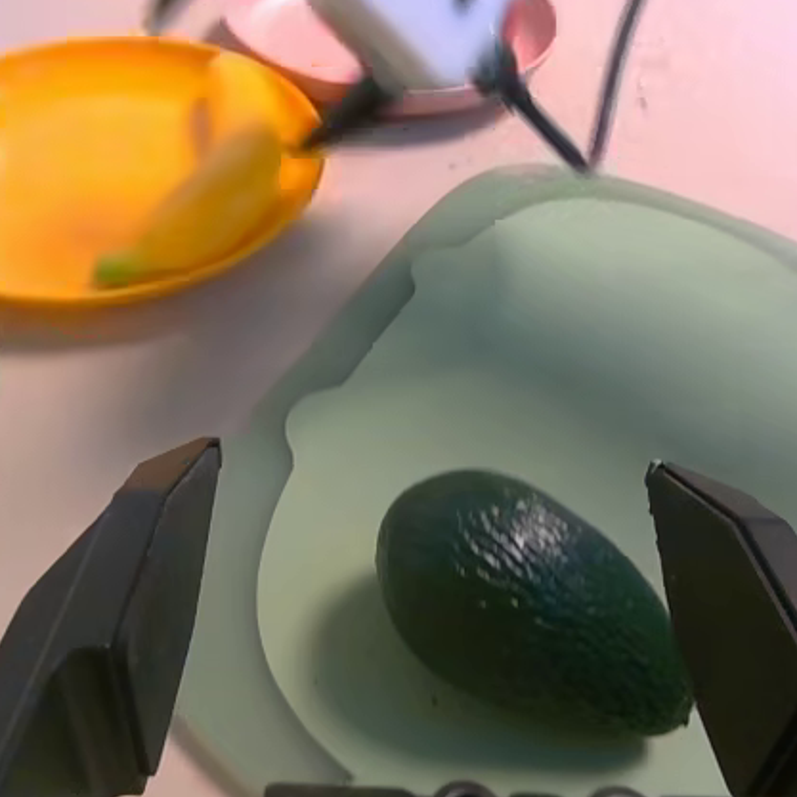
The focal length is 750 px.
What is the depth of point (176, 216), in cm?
31.5
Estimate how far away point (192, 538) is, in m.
0.11
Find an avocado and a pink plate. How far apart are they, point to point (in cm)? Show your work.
Avocado: at (515, 601), depth ≈ 18.1 cm
Pink plate: at (272, 21), depth ≈ 44.9 cm
Gap across the image ≈ 30.4 cm
Depth gap = 44.9 - 18.1 = 26.8 cm
Total distance = sqrt(gap across the image^2 + depth gap^2) = sqrt(30.4^2 + 26.8^2) = 40.5 cm
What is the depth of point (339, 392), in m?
0.29
